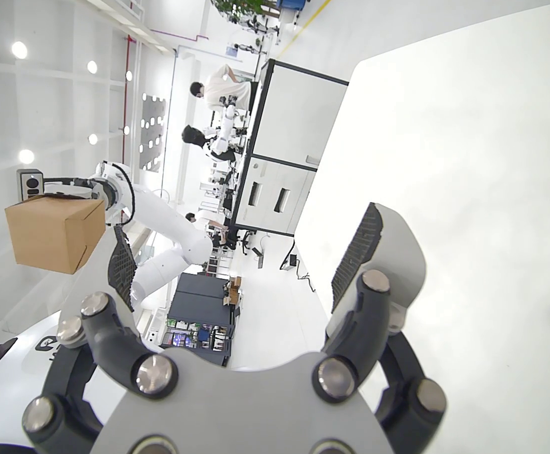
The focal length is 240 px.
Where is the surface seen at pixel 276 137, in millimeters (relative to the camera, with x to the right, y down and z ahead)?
(-6, -389, 1020)

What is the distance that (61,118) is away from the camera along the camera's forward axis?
352.3cm

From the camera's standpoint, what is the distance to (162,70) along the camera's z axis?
575.1 centimetres

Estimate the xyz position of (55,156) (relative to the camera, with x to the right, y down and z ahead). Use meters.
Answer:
(-3.786, -1.197, 3.543)

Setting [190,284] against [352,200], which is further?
[190,284]

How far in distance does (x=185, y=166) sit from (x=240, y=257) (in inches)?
111.99

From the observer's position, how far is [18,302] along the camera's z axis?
3.36m

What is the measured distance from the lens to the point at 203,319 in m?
4.87

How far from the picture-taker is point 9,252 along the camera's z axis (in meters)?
3.06

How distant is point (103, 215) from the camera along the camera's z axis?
32.2 cm

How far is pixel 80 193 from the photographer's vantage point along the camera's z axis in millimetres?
324

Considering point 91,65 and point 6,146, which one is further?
point 91,65

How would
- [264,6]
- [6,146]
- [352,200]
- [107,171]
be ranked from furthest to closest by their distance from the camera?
1. [264,6]
2. [6,146]
3. [352,200]
4. [107,171]

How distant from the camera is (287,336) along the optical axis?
269.9 centimetres

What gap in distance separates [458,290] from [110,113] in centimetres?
643.1

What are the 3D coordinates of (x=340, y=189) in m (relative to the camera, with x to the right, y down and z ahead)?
(0.163, -0.100, 0.641)

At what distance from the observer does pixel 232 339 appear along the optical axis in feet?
16.68

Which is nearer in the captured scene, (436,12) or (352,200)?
(352,200)

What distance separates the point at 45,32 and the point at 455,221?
532.2cm

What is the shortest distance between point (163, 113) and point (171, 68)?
1.24 metres

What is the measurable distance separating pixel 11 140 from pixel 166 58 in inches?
176.13

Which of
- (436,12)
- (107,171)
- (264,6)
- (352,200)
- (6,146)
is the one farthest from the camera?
(264,6)

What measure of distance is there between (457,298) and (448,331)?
4.3 centimetres
